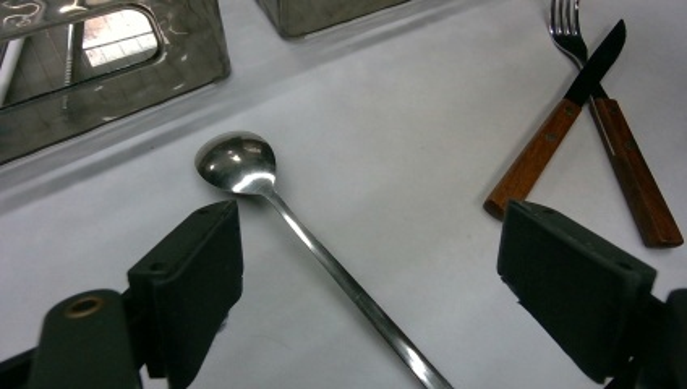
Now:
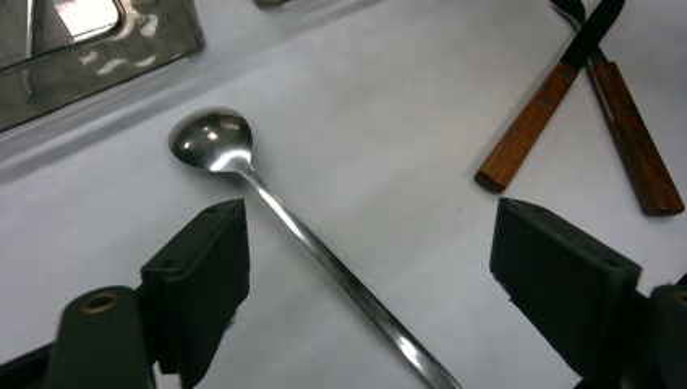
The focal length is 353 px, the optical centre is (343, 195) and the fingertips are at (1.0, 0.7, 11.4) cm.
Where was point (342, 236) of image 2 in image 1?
[358, 258]
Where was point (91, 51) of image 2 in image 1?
[127, 77]
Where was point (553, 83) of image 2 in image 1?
[557, 118]
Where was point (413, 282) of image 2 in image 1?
[425, 305]
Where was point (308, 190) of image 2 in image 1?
[326, 213]
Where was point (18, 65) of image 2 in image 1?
[60, 91]
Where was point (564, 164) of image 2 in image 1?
[569, 195]
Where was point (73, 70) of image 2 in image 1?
[109, 94]
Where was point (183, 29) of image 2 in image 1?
[212, 58]
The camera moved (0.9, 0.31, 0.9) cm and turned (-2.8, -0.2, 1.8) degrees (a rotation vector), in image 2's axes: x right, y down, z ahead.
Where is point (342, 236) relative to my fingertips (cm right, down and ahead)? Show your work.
Same point in image 1: (358, 258)
Lens distortion: small
With the camera's turn undone = (358, 258) rotated by (2.8, 0.2, -1.8) degrees = (361, 240)
Parallax in x = 361 - 342 = 19 px
Pixels from centre = 361 - 343 = 18 px
Depth = (focal length × move right - pixels from centre × move ahead) / parallax = (353 × 0.9 - 18 × 0.9) / 19 = (317.7 - 16.2) / 19 = 301.5 / 19 = 15.9 cm
Right of the camera = (x - centre x) × depth / focal length = (342 - 343) × 15.9 / 353 = 0.0 cm
Down from the camera = (y - centre y) × depth / focal length = (236 - 195) × 15.9 / 353 = 1.8 cm
From the fingertips = (right, down, depth) - fingertips = (0.0, 1.8, 15.9) - (1.0, 0.7, 11.4) = (-1.0, 1.1, 4.5) cm
Between the fingers? no
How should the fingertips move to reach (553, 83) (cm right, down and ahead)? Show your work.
Same point in image 1: (557, 118)
Lens distortion: small
With the camera's turn undone = (557, 118) rotated by (2.8, 0.2, -1.8) degrees = (559, 93)
Parallax in y = 93 - 83 = 10 px
Pixels from centre = 93 - 195 = -102 px
Depth = (focal length × move down - pixels from centre × move ahead) / parallax = (353 × 0.31 - (-102) × 0.9) / 10 = (109.43 - (-91.8)) / 10 = 201.23 / 10 = 20.1 cm
Right of the camera = (x - centre x) × depth / focal length = (553 - 343) × 20.1 / 353 = 12.0 cm
Down from the camera = (y - centre y) × depth / focal length = (83 - 195) × 20.1 / 353 = -6.4 cm
From the fingertips = (right, down, depth) - fingertips = (12.0, -6.4, 20.1) - (1.0, 0.7, 11.4) = (11.0, -7.1, 8.7) cm
Between the fingers? no
